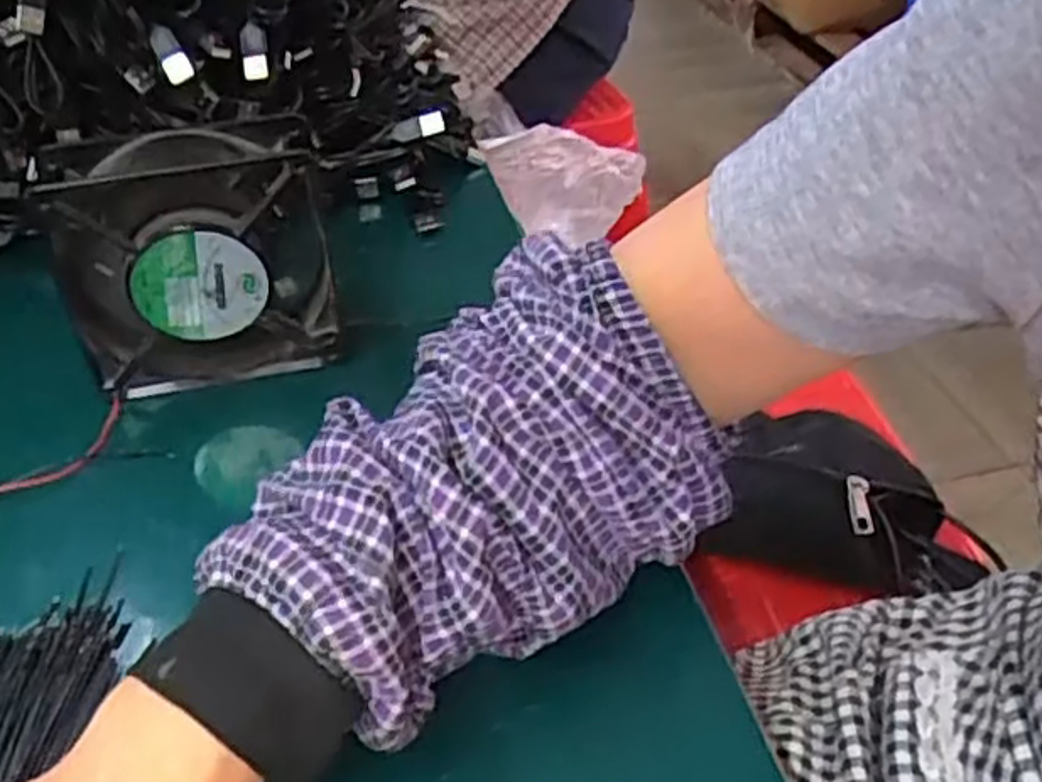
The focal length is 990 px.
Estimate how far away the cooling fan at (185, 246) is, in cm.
46.0
